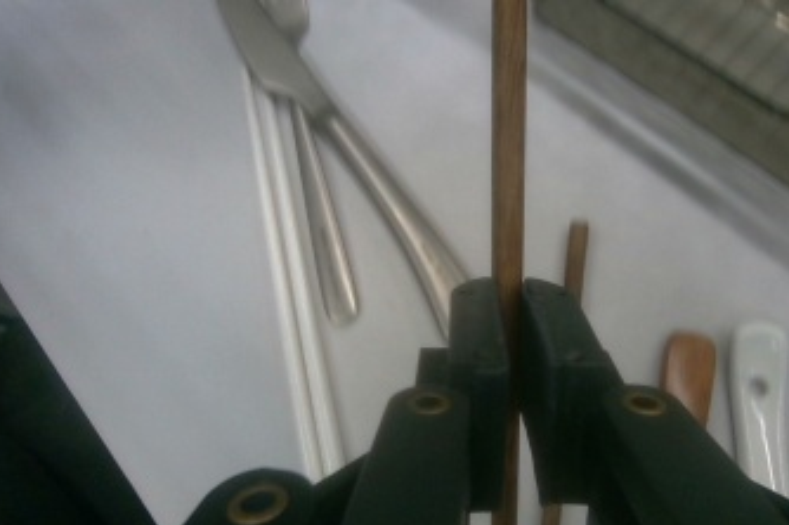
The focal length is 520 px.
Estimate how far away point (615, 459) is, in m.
0.062
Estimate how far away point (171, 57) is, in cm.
24.0
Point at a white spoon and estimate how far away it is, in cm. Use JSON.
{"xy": [759, 396], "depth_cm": 16.5}
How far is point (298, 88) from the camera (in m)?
0.216
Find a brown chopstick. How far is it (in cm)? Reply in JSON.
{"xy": [506, 143], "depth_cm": 8.8}
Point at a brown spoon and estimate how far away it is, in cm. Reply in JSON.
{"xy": [688, 374], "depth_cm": 16.6}
